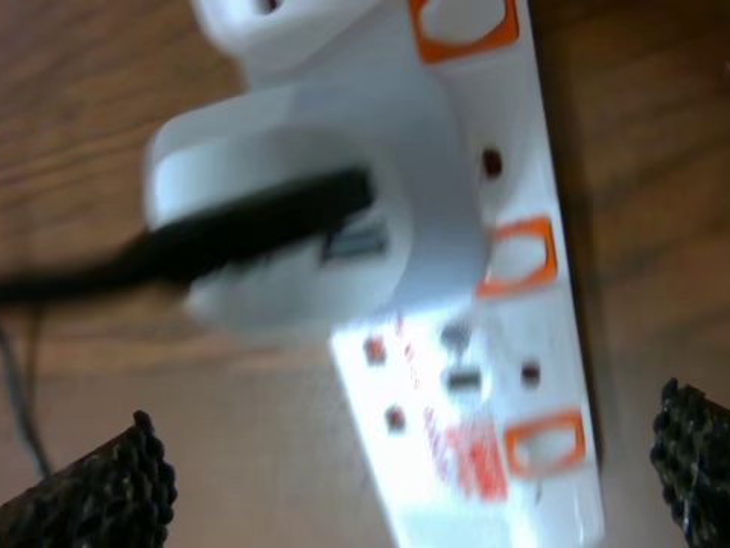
Between the point at (371, 448) and the point at (189, 223), the one closer to the camera is the point at (189, 223).
The Euclidean distance from the point at (199, 484) to the point at (359, 121) measures 0.192 metres.
The distance from the camera to the point at (289, 218) is 0.086 metres.
The point at (199, 484) sits 0.218 metres from the camera.
The picture puts the point at (359, 121) at a depth of 0.083 metres.
Relative to the camera, the point at (539, 58) sits at a depth of 0.120 metres.
The point at (618, 92) is at a depth of 0.117 metres.
